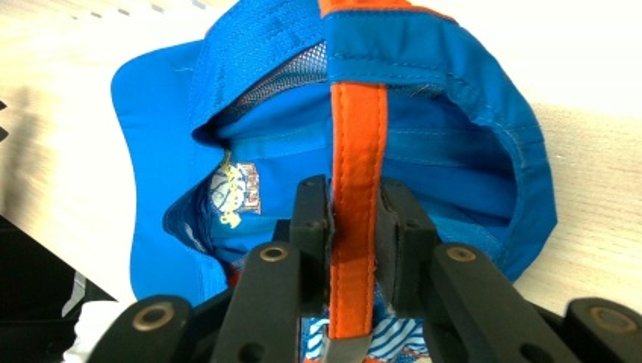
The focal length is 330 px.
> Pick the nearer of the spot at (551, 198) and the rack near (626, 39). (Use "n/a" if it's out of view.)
n/a
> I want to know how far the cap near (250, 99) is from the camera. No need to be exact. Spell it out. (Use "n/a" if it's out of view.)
Six inches.
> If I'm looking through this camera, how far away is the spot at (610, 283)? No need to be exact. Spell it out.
Four inches.
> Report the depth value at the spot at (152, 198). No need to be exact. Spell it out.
Nine inches.
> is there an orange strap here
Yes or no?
Yes.
